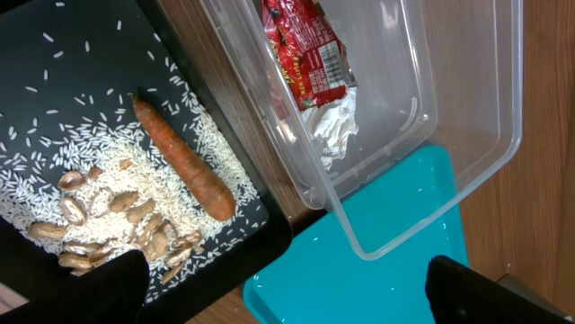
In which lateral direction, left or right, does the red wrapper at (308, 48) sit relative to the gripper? Right
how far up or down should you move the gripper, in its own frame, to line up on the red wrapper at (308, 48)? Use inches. Up: 2.1 in
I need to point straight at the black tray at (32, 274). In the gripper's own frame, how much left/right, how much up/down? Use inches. Left: 7.9 in, then down: 4.2 in
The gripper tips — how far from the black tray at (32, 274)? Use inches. 9.6 in
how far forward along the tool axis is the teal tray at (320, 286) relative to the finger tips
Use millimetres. 196 mm
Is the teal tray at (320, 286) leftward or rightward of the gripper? Right
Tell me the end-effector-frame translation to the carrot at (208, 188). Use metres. Left: 0.066 m, then down: 0.055 m, then forward: 0.140 m
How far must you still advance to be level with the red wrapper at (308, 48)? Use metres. 0.166 m
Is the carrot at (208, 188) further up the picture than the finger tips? Yes
